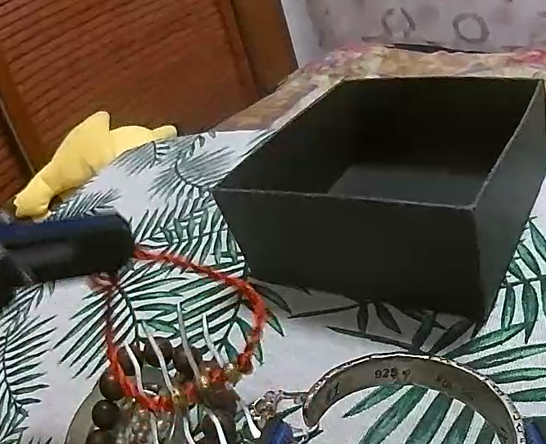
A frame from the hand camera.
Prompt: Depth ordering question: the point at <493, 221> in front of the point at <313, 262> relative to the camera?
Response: yes

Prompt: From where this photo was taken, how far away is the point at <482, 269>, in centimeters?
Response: About 17.4 centimetres from the camera.

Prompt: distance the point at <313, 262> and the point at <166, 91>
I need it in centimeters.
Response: About 113.7 centimetres.

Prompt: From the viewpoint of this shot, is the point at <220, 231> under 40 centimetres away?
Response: yes

